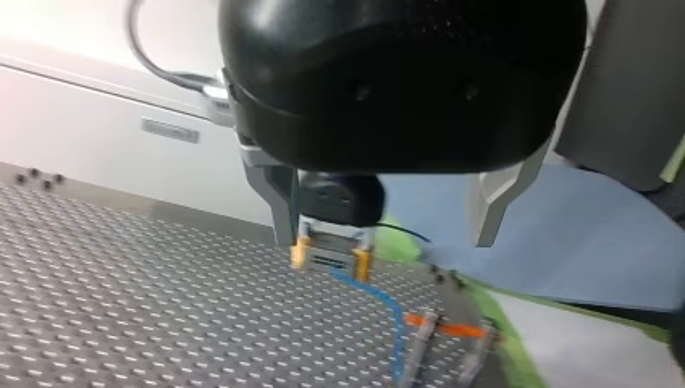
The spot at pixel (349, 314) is 0 millimeters above the tabletop.
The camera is 245 millimeters above the tabletop.
